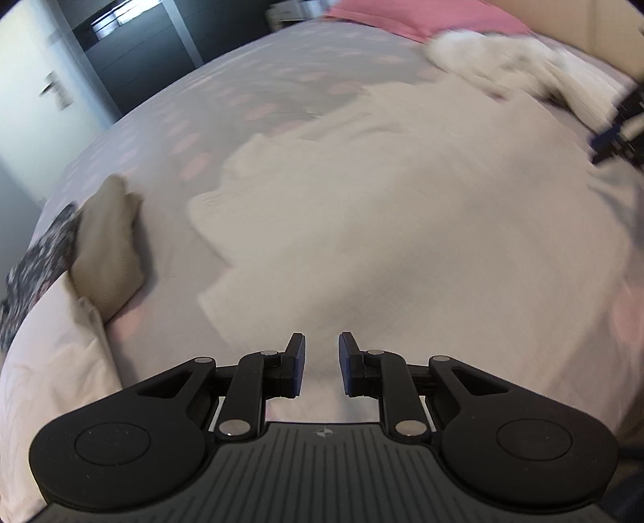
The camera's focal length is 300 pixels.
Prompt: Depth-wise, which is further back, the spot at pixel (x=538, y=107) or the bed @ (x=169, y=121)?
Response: the bed @ (x=169, y=121)

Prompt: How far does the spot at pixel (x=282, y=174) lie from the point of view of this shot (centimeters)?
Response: 34.7 centimeters

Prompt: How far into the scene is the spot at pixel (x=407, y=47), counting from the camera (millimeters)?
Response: 613 millimeters

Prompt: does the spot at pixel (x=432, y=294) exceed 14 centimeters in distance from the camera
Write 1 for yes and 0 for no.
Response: 1

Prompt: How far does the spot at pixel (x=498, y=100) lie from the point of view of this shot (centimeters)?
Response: 38.3 centimeters

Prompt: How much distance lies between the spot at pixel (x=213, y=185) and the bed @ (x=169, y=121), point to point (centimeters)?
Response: 51.5 centimeters

